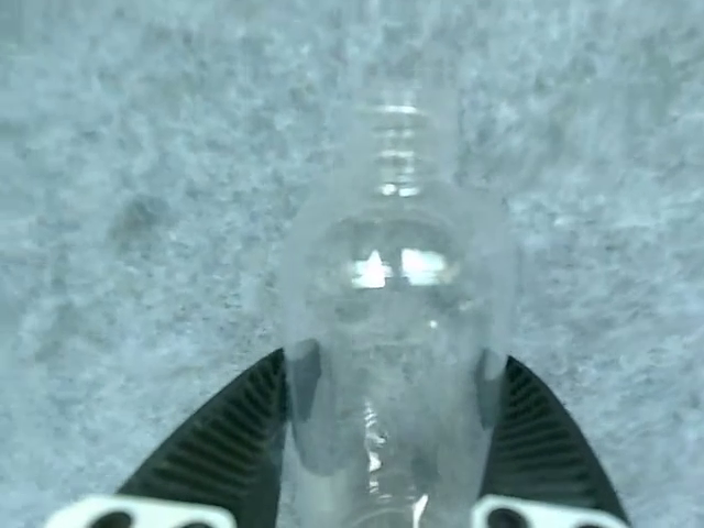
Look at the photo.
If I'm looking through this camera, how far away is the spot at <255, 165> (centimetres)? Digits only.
10.1
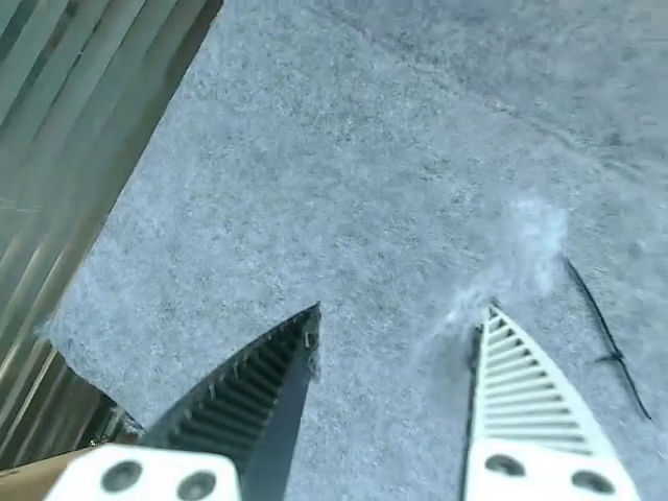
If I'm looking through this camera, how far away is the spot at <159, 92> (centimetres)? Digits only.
35.8
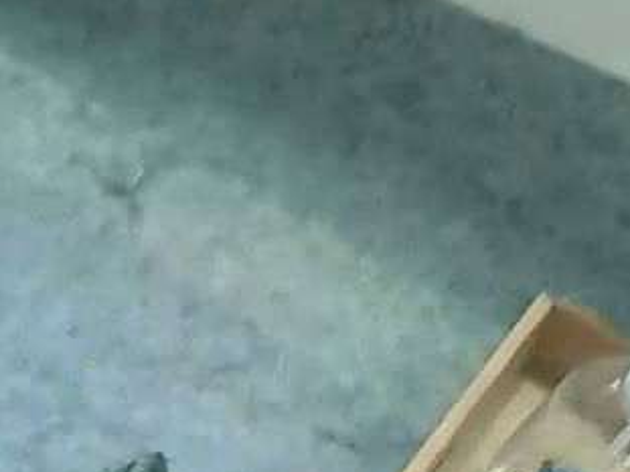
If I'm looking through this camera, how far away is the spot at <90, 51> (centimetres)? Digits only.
41.3
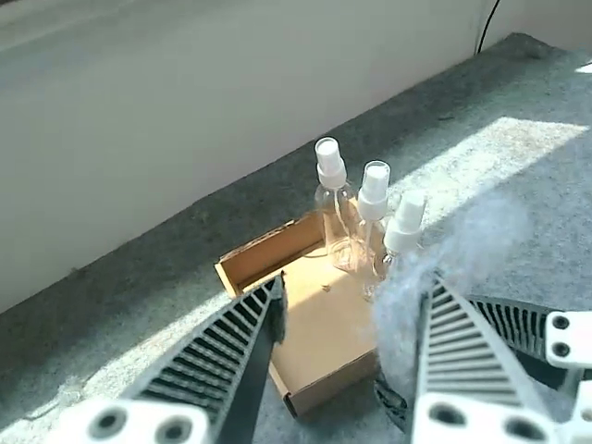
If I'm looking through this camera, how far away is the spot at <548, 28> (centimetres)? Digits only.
61.7
